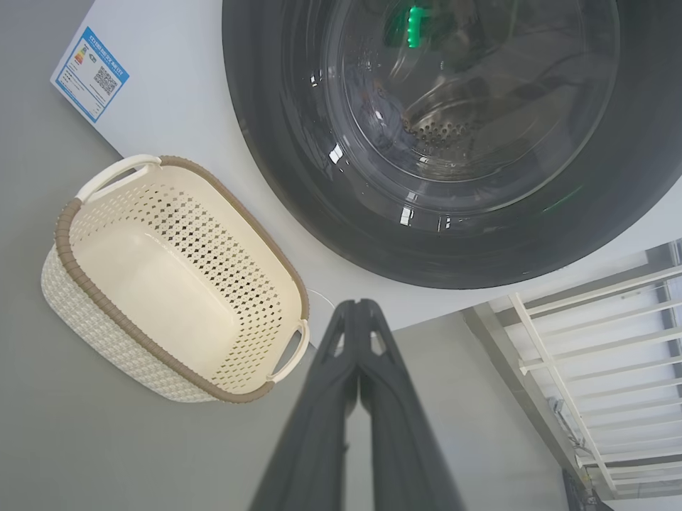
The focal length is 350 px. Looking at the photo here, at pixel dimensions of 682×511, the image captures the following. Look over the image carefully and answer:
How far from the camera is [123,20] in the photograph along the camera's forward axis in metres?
0.393

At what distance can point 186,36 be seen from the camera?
15.20 inches

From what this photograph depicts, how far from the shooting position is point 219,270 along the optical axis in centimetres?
55.9

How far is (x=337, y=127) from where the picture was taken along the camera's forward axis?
0.415 metres

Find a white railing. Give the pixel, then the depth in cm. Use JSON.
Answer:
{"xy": [630, 341], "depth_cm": 125.2}

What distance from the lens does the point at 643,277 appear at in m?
1.142

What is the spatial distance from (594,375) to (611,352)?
148 millimetres

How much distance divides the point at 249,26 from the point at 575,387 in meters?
1.795

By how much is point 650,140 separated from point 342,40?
1.063ft

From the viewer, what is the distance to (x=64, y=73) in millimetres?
452

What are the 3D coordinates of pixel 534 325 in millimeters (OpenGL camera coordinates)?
(845, -307, -1459)

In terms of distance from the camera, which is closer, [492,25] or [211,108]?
[492,25]

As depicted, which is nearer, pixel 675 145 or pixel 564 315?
pixel 675 145

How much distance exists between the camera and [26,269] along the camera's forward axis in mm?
397

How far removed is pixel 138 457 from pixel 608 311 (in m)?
1.546

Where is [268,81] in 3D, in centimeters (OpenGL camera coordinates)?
(-7.5, 18.3, -36.4)

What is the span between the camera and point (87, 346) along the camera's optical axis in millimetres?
414

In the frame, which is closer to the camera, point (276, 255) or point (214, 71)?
point (214, 71)
